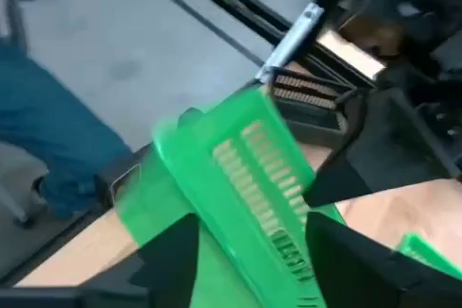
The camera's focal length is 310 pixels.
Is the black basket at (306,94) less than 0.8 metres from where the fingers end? yes
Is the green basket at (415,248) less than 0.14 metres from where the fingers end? no
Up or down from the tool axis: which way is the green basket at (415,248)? down
